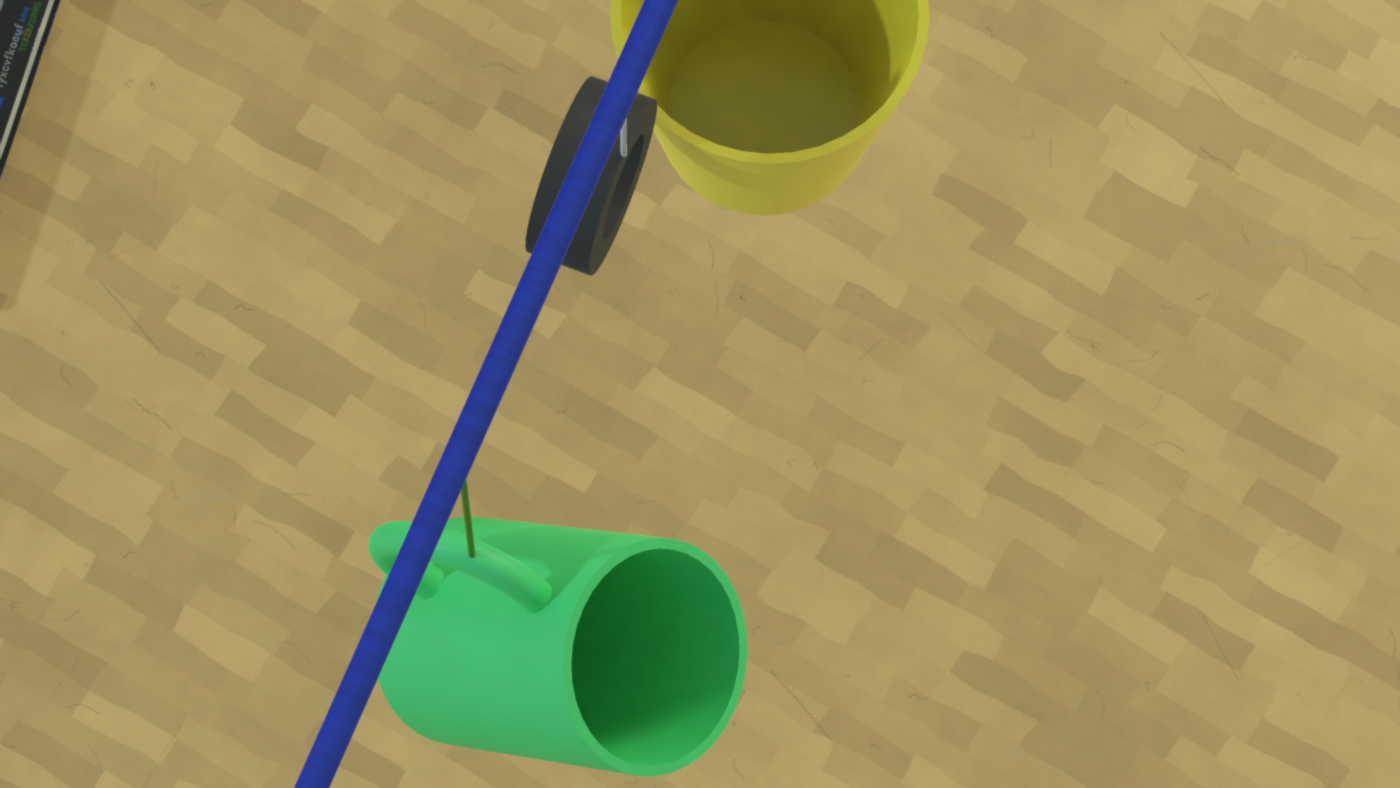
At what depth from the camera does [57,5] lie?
6.253 feet

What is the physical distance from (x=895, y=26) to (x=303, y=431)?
0.391 metres

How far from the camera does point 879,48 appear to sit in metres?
1.564

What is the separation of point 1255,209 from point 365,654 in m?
0.612

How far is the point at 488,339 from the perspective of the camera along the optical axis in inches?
73.68

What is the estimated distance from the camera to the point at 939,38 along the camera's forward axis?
190.6 cm

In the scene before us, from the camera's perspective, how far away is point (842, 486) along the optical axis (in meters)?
1.857

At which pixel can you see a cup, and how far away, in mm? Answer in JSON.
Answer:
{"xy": [776, 91], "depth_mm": 1595}

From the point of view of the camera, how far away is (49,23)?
190.4cm

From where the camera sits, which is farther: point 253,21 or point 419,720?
point 253,21

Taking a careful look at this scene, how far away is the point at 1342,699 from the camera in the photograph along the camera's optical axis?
72.27 inches

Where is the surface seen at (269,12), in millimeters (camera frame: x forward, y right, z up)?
(1907, -154, 137)

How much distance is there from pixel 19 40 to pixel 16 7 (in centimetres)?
1.3

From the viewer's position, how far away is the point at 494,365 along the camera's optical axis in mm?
1384

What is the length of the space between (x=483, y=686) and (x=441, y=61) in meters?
0.445

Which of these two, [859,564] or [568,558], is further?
[859,564]

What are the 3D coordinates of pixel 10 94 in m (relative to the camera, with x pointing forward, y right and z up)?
(1.877, -0.243, 0.106)
